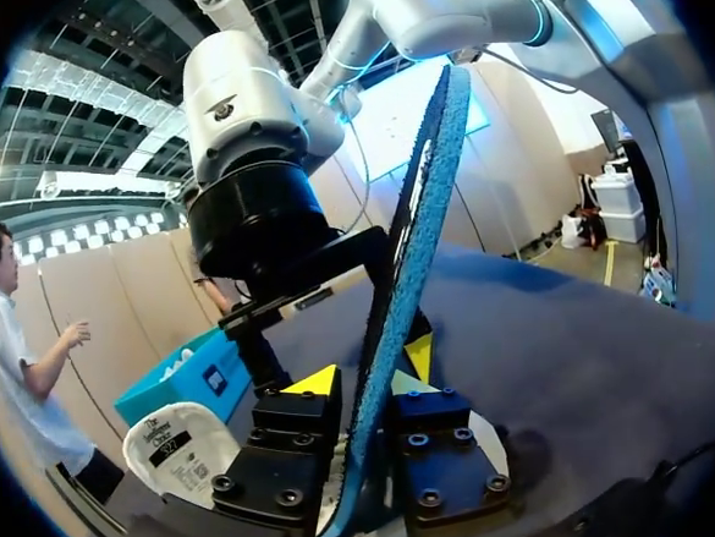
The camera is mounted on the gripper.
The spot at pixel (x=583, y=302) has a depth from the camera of 22.8cm.
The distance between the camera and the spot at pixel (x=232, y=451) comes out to 12.1cm.
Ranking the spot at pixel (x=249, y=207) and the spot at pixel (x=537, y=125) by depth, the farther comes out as the spot at pixel (x=537, y=125).
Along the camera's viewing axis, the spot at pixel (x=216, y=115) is 14.6cm out.
